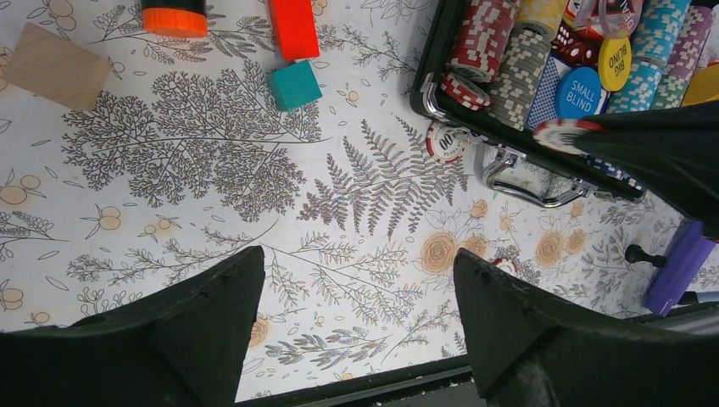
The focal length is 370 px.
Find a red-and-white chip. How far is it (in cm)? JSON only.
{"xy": [558, 131], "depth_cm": 19.5}
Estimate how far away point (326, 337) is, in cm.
30.6
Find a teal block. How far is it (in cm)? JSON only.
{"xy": [291, 80], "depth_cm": 22.6}
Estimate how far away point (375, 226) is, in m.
0.30
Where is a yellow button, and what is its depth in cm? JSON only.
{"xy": [615, 52], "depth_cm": 31.6}
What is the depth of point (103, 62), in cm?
18.9
